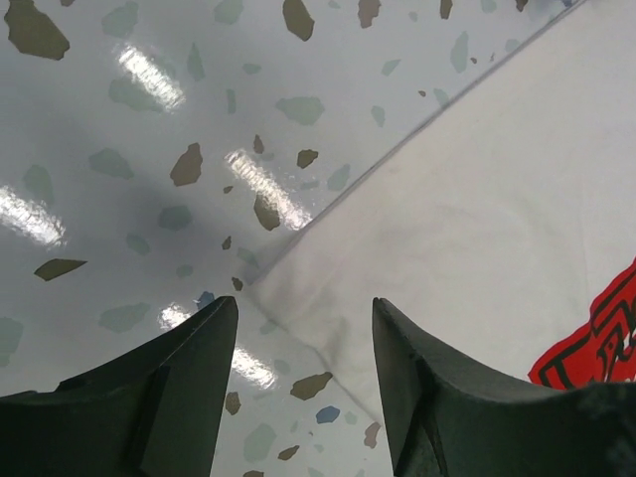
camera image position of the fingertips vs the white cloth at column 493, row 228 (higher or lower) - lower
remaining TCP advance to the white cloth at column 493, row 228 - 99mm
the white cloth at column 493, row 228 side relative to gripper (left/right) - right
